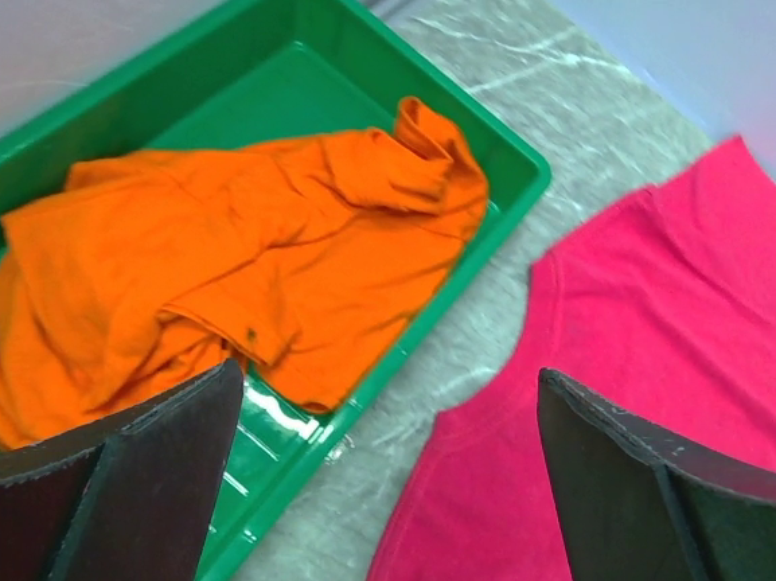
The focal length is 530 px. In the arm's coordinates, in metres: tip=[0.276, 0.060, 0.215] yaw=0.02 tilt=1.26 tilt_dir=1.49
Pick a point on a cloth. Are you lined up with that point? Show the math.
Cloth: pixel (683, 304)
Spot straight below the gripper: (319, 441)
Offset right in the image ≈ 0.306 m
Offset up in the image ≈ 0.134 m
Image right, in the arm's axes = (cos(yaw), sin(yaw)) = (cos(0.02), sin(0.02)) = (1.000, 0.020)
Image up, in the arm's axes = (-sin(yaw), cos(yaw)) = (-0.020, 1.000)
Move = offset right × image right + offset up × image up = 0.306 × (1.000, 0.020) + 0.134 × (-0.020, 1.000) = (0.303, 0.140) m
Goal = tip + move = (0.276, 0.060) + (0.303, 0.140) = (0.579, 0.200) m
Distance to move = √(0.303² + 0.140²) = 0.334 m
Lined up (within 0.02 m)? 0.334 ≥ 0.02, so no
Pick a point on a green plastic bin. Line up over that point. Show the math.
Green plastic bin: pixel (277, 63)
Spot straight below the gripper: (319, 441)
Offset right in the image ≈ -0.047 m
Offset up in the image ≈ 0.294 m
Image right, in the arm's axes = (cos(yaw), sin(yaw)) = (cos(0.02), sin(0.02)) = (1.000, 0.020)
Image up, in the arm's axes = (-sin(yaw), cos(yaw)) = (-0.020, 1.000)
Move = offset right × image right + offset up × image up = -0.047 × (1.000, 0.020) + 0.294 × (-0.020, 1.000) = (-0.053, 0.293) m
Goal = tip + move = (0.276, 0.060) + (-0.053, 0.293) = (0.223, 0.353) m
Distance to move = √((-0.053)² + 0.293²) = 0.298 m
Lined up to begin with (within 0.02 m)? 0.298 ≥ 0.02, so no
